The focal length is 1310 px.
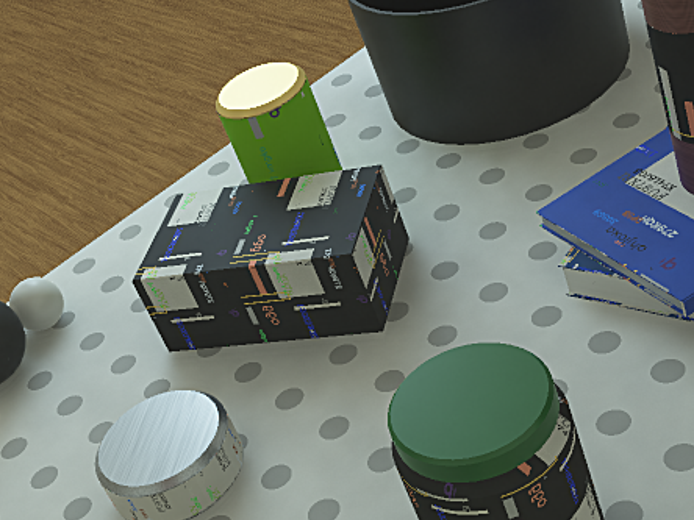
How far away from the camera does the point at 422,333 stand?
829 millimetres

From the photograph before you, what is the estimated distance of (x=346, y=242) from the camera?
0.816 metres

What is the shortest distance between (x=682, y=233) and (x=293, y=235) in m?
0.241

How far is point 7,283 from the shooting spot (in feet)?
9.092

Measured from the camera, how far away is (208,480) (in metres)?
0.754

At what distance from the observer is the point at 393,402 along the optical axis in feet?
2.033

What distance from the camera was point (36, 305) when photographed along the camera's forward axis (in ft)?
3.096

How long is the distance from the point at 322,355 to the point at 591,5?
32.4cm

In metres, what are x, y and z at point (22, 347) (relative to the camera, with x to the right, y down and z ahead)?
(-0.229, 0.062, 0.919)

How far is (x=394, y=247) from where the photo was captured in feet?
2.889

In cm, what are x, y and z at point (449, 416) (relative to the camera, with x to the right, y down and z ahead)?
(4.7, 7.1, 60.0)

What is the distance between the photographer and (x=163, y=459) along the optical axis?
0.758 m

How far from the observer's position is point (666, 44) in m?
0.728

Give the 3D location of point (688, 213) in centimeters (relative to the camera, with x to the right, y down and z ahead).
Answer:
(20.1, -2.8, 78.0)

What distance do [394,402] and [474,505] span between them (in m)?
0.063
